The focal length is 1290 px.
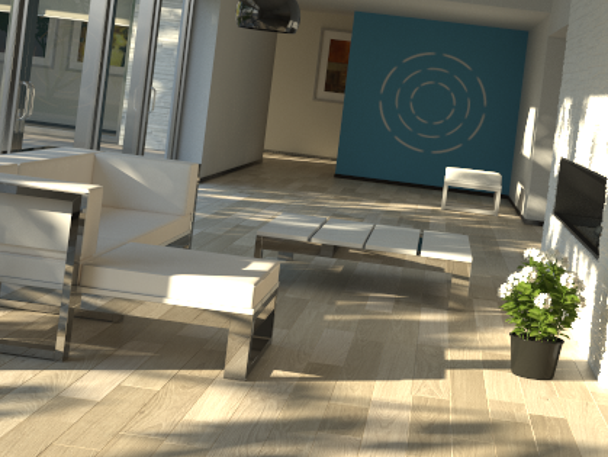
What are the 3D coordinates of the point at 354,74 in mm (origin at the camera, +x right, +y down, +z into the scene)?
(663, -2009, 16711)

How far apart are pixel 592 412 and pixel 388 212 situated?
7682 mm

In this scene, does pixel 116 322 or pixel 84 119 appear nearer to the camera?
pixel 116 322

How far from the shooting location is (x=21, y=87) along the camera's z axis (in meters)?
7.75

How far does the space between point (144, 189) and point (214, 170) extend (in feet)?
24.3

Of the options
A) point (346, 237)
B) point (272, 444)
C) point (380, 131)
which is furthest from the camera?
point (380, 131)

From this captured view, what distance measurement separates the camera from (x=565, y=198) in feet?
28.7

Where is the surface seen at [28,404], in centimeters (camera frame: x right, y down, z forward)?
(-90, 57, 436)

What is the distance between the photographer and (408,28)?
16.6m

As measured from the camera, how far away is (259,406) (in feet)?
15.3

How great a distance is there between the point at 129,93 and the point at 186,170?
4.17m

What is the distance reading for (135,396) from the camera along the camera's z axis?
15.1ft

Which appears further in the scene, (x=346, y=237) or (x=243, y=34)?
(x=243, y=34)

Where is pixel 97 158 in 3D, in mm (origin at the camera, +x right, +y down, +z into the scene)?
(-1114, -381, 7023)

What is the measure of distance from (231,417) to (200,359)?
0.85m

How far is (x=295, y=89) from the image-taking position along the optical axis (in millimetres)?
20644

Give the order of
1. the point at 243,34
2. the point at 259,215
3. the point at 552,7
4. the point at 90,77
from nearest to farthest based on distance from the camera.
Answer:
the point at 90,77 < the point at 259,215 < the point at 552,7 < the point at 243,34

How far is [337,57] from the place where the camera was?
20.5 meters

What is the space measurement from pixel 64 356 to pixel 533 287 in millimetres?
2023

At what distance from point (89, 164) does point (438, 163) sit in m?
10.2

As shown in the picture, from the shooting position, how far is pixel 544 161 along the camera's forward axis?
518 inches

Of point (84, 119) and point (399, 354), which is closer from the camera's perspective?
point (399, 354)

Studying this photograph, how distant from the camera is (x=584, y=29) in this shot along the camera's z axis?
800 cm
